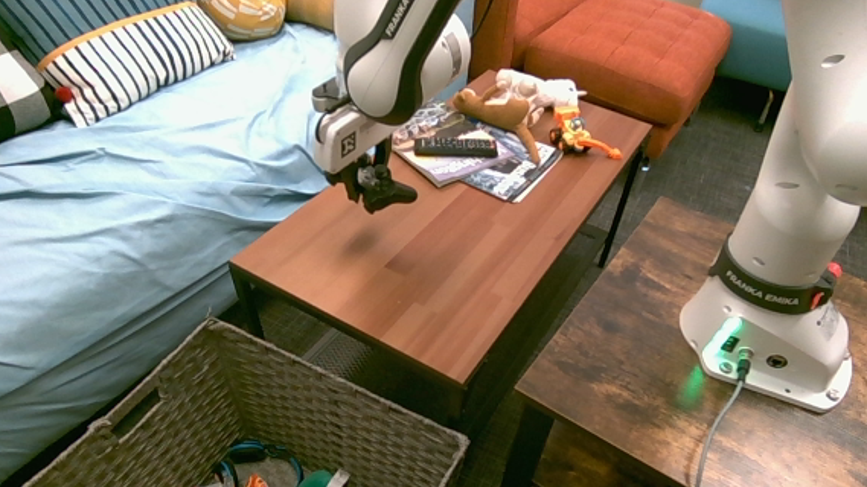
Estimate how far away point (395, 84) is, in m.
0.653
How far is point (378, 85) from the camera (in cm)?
66.0
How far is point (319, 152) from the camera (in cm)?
80.9
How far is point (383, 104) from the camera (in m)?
0.674
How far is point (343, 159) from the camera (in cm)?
82.7
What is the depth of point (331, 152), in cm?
79.8
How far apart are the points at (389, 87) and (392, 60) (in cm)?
2.9
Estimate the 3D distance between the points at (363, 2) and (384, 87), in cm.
12.1
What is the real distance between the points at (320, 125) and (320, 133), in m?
0.011
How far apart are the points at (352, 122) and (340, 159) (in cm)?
5.2
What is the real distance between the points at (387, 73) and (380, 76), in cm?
1.0
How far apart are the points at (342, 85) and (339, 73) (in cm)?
1.5
